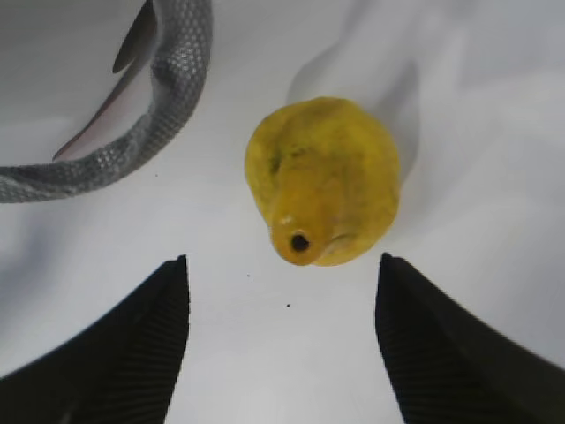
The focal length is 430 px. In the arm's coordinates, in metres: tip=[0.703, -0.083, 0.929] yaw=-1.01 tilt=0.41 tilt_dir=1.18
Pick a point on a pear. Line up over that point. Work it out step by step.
Pear: at (324, 179)
Where the gripper would land: (297, 263)
Offset right in the image ~ 0.007 m
Offset up in the image ~ 0.028 m
Image right, in the arm's axes = (cos(yaw), sin(yaw)) = (cos(-1.01), sin(-1.01)) = (0.532, -0.847)
Image up, in the arm's axes = (-sin(yaw), cos(yaw)) = (0.847, 0.532)
Move = offset right * image right + offset up * image up = 0.007 * (0.532, -0.847) + 0.028 * (0.847, 0.532) = (0.027, 0.009) m
Goal = tip + move = (0.703, -0.083) + (0.027, 0.009) = (0.730, -0.074) m
Distance to move = sqrt(0.027**2 + 0.009**2) = 0.028 m
Lined up already (within 0.02 m)? 0.028 >= 0.02, so no
